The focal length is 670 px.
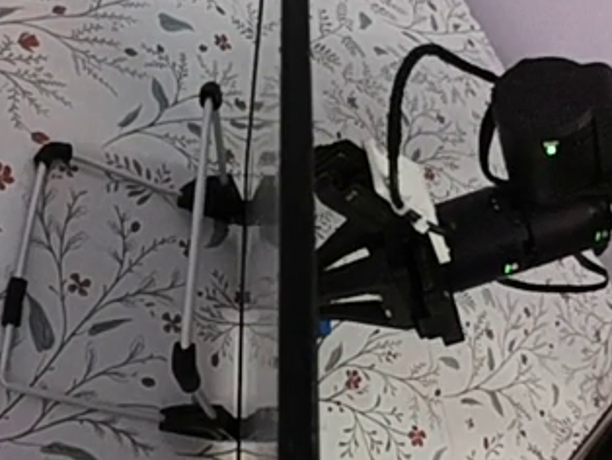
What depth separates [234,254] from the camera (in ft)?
1.477

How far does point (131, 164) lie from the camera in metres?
0.423

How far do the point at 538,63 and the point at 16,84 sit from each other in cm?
31.5

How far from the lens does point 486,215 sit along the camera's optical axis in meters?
0.380

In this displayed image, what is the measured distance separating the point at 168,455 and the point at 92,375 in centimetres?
6.3

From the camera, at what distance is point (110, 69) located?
0.442 m

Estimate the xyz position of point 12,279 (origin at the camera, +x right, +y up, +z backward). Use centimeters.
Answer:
(-15.9, -2.9, -33.8)

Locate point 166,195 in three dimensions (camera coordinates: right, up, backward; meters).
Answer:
(-0.092, 0.022, -0.432)

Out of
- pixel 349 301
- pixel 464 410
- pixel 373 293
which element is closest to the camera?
pixel 373 293

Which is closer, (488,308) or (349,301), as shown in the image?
(349,301)

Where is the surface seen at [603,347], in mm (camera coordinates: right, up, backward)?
(357, -145, -740)

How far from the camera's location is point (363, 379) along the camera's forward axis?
1.567 feet

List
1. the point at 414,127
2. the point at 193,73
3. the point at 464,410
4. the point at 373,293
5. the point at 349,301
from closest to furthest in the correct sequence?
the point at 373,293 → the point at 349,301 → the point at 193,73 → the point at 464,410 → the point at 414,127

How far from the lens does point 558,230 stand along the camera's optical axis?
1.214ft

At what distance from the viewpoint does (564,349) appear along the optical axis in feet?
2.221

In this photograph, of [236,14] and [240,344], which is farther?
[236,14]

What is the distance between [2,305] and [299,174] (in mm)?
275

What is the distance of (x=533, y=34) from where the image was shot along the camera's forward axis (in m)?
0.894

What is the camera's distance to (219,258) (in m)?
0.440

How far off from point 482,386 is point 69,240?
0.372m

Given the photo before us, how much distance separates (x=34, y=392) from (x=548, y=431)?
0.482 metres

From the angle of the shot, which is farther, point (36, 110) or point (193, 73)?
point (193, 73)

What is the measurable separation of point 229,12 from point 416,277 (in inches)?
11.90
